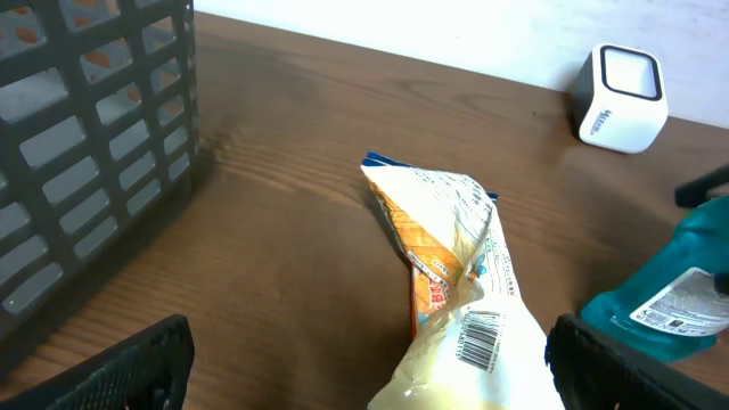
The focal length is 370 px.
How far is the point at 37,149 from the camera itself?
15.7cm

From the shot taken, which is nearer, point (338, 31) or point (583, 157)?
point (583, 157)

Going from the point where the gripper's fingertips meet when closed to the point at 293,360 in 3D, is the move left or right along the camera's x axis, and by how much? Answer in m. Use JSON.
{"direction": "left", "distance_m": 0.044}

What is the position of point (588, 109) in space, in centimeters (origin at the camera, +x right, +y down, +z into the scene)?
(26.1, -11.3, 43.3)

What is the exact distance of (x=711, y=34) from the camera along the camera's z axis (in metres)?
0.483

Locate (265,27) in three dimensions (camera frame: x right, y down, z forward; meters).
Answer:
(-0.152, -0.267, 0.551)

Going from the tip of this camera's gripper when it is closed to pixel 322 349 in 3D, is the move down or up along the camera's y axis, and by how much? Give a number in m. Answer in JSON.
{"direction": "down", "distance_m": 0.056}

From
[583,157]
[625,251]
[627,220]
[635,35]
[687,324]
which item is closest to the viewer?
[687,324]

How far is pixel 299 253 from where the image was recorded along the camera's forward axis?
0.915 feet

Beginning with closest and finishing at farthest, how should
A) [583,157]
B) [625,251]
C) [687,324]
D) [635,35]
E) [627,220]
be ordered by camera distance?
[687,324] → [625,251] → [627,220] → [583,157] → [635,35]

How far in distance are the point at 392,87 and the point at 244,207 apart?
0.275 m

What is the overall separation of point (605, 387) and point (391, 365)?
17.6cm

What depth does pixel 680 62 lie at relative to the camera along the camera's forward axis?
19.99 inches

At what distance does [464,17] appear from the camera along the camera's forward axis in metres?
0.513

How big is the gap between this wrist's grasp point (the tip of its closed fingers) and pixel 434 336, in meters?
0.073

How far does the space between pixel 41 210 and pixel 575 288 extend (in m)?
0.347

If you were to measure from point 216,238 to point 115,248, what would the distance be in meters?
0.064

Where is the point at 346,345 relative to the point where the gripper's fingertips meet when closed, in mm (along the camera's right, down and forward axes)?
(-12, 55, 140)

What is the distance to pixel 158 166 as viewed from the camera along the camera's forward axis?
23.1 centimetres

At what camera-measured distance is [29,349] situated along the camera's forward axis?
0.202 meters

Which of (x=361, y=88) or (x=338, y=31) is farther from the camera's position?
(x=338, y=31)

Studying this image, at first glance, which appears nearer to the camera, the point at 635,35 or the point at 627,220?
the point at 627,220

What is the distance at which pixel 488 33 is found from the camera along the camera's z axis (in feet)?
1.711

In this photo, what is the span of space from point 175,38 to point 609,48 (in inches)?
19.55

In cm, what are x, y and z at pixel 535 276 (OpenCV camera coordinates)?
(13.7, 5.7, 29.9)

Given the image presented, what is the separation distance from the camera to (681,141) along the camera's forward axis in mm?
506

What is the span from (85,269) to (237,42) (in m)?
0.389
